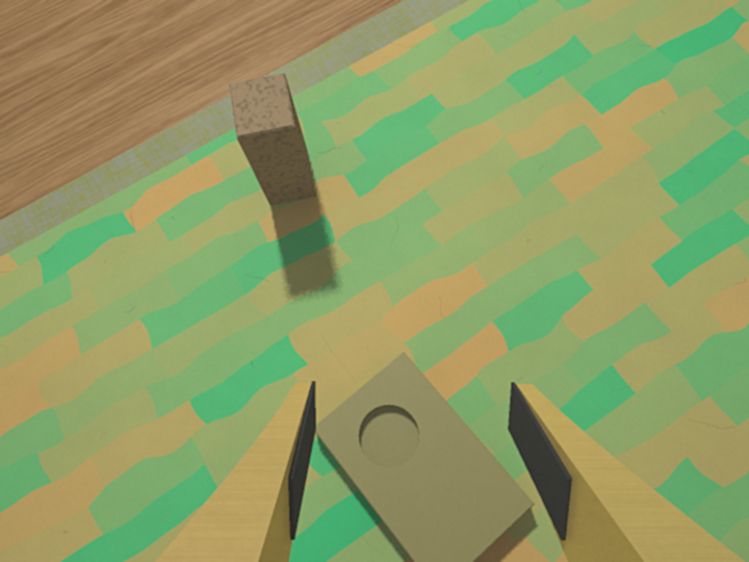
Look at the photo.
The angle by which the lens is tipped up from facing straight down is 19°.
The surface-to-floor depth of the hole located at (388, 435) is 0.004 metres.
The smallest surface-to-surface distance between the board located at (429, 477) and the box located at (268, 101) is 0.097 metres.
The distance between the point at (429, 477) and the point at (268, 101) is 0.176 metres.
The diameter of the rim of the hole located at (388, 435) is 0.027 metres.
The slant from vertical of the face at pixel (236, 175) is 90°.
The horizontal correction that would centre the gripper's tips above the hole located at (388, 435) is 0.008 metres.
